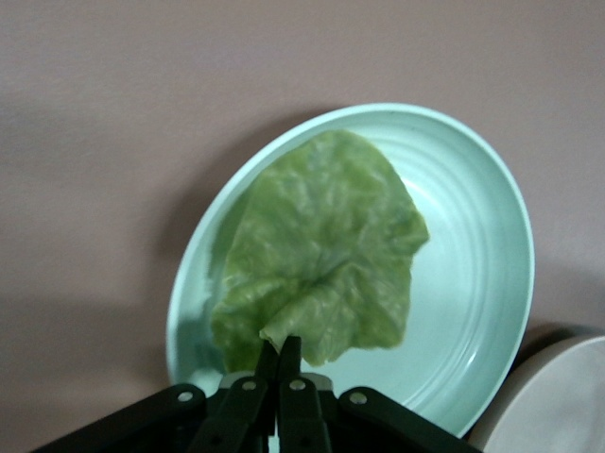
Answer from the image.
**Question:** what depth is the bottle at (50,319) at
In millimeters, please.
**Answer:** not found

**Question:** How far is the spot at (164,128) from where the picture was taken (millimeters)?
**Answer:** approximately 146 mm

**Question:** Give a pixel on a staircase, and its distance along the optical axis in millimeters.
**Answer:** can't see any staircase

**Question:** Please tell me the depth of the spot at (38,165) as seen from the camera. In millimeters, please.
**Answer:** approximately 132 mm

